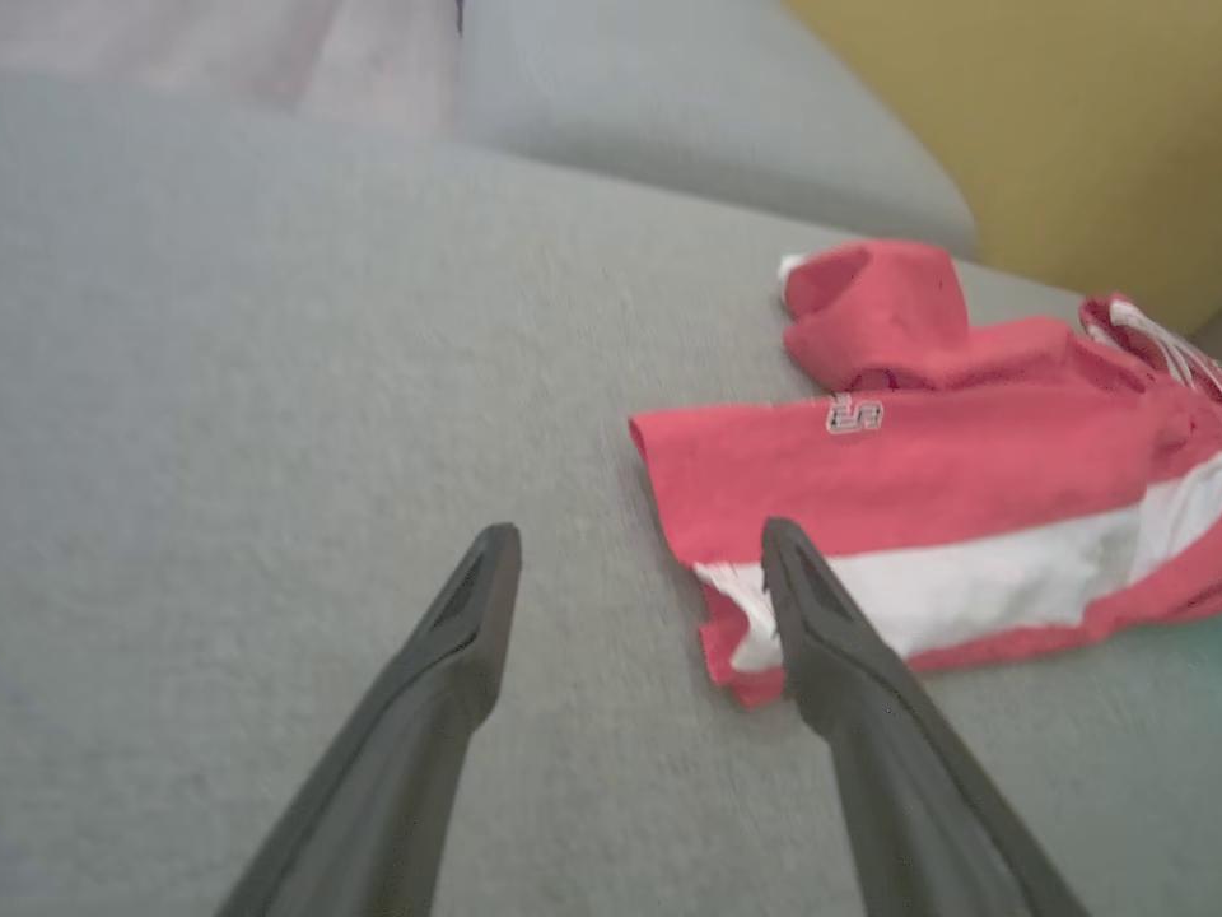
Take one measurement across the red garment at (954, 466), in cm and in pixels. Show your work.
Physical size ≈ 17.4 cm
Edge pixels: (903, 244), (999, 658)
Size in the image = √((999 - 903)² + (658 - 244)²) = 425 px
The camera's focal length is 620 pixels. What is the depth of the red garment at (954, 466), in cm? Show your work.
Distance from the camera = focal length · physical size / size in the image = 620 · 17.4 / 425 = 25.4 cm
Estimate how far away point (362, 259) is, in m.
0.252
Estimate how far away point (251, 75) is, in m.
1.065
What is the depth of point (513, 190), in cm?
33.3
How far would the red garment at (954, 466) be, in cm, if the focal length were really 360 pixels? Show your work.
Distance from the camera = focal length · physical size / size in the image = 360 · 17.4 / 425 = 14.7 cm
